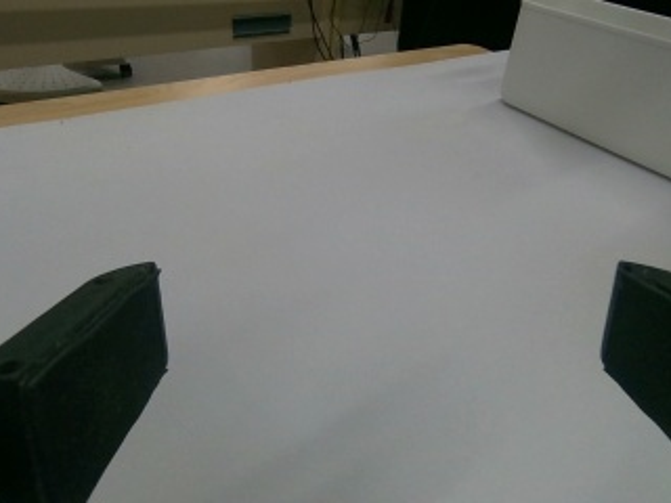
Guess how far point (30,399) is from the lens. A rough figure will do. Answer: 6cm
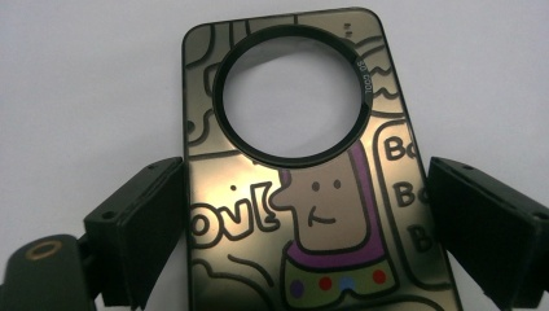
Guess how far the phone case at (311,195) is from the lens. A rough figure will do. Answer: 9cm
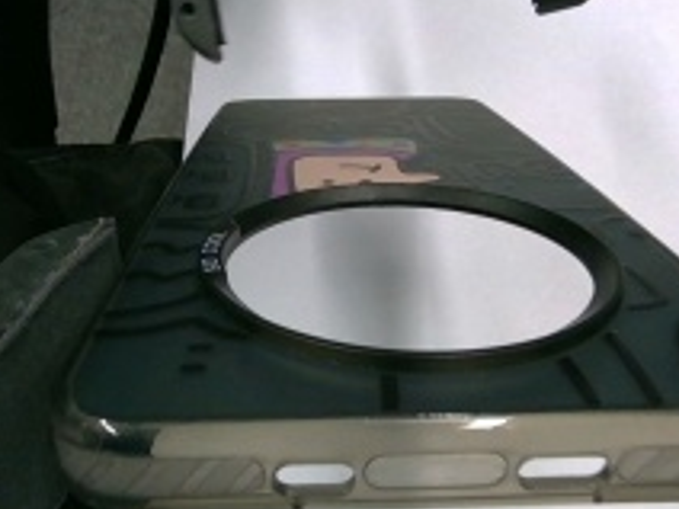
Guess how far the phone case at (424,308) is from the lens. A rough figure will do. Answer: 23cm
